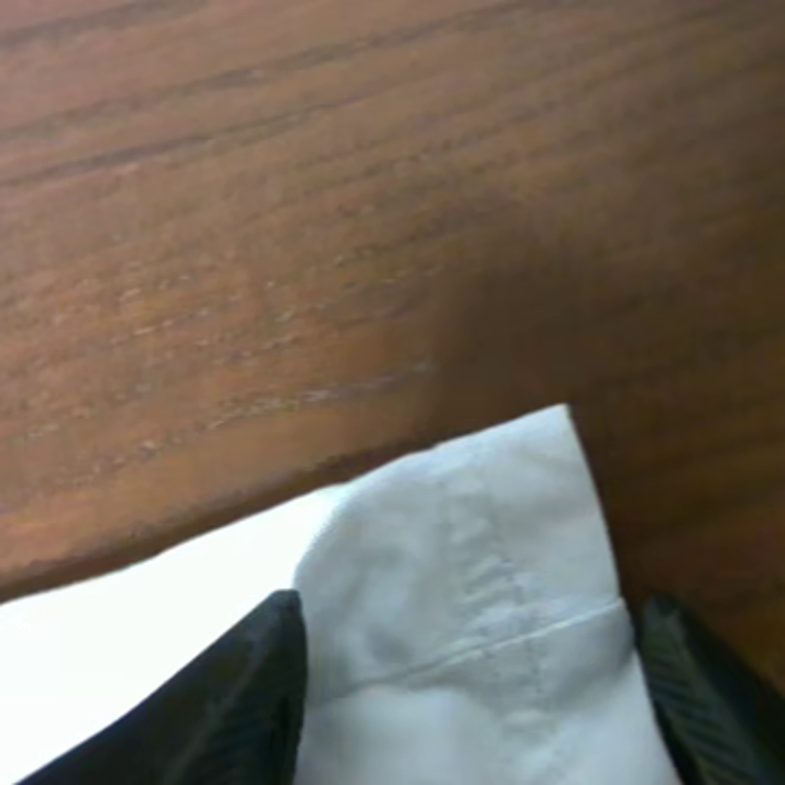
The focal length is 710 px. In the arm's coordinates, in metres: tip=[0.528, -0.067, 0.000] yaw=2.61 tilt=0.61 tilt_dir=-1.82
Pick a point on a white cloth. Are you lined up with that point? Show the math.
White cloth: pixel (441, 557)
Where the gripper would land, going straight down: (471, 646)
Offset right in the image ~ -0.003 m
Offset up in the image ~ 0.012 m
Image right, in the arm's axes = (cos(yaw), sin(yaw)) = (cos(2.61), sin(2.61)) = (-0.862, 0.507)
Image up, in the arm's axes = (-sin(yaw), cos(yaw)) = (-0.507, -0.862)
Move = offset right * image right + offset up * image up = -0.003 * (-0.862, 0.507) + 0.012 * (-0.507, -0.862) = (-0.003, -0.012) m
New position = tip + move = (0.528, -0.067) + (-0.003, -0.012) = (0.525, -0.079) m
Distance to move = sqrt((-0.003)**2 + (-0.012)**2) = 0.012 m
Lined up (within 0.02 m)? 0.012 < 0.02, so yes
